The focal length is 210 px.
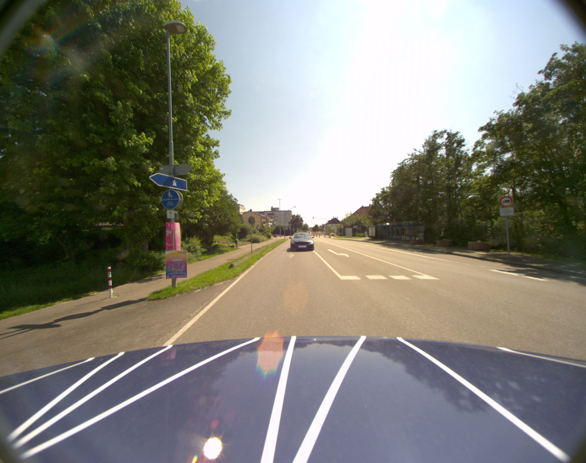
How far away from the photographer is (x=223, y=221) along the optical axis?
19170mm

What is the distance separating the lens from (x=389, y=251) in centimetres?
1692

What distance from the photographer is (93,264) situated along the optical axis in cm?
1161

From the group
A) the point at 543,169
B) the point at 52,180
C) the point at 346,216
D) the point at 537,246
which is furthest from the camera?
the point at 346,216

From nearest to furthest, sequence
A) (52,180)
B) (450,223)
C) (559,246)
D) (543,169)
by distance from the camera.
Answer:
(52,180), (543,169), (559,246), (450,223)

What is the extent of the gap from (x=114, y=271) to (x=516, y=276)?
57.9ft

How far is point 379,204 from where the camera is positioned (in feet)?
118

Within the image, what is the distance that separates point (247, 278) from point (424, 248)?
17.2 meters

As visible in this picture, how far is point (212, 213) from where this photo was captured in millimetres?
19758

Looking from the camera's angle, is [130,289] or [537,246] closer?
[130,289]

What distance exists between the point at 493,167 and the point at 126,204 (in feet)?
66.9

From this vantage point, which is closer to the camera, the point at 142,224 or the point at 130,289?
the point at 130,289

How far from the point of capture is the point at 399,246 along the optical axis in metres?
21.8

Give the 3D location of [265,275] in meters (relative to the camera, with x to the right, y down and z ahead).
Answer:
(-1.12, 1.61, 7.94)

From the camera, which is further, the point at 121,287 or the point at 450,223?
the point at 450,223

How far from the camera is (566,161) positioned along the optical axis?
33.6ft

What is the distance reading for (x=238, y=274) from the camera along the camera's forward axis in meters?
8.03

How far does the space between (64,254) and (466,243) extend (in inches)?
1159

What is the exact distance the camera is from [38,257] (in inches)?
494

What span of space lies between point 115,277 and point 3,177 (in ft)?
20.2

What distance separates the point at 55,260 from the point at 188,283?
11775 millimetres

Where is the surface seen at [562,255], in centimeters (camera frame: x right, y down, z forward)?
(1522, 124, 1168)

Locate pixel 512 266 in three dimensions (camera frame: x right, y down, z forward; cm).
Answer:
(1030, 156, 970)
